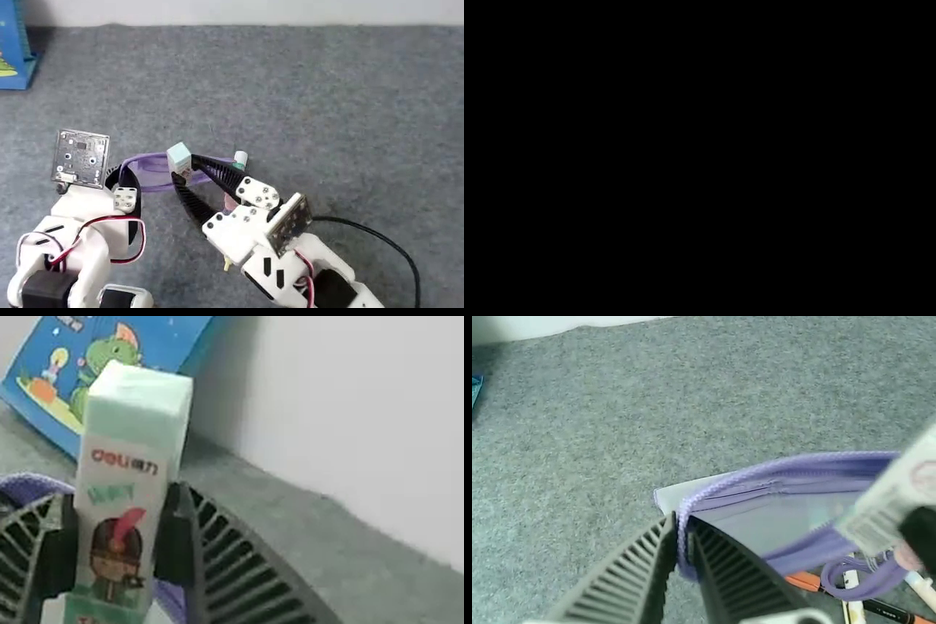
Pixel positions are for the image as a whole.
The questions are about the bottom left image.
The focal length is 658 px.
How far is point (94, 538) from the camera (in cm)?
12.2
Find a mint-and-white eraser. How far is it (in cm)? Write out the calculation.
Position in the image: (123, 507)
Edge pixels: (76, 512), (156, 527)
Apparent span = sqrt((156 - 76)^2 + (527 - 512)^2) = 81 px
Real span ≈ 1.5 cm
Depth = focal length * real span / apparent span = 658 * 1.5 / 81 = 12.2 cm
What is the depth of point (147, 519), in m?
0.119
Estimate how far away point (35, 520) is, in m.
0.117
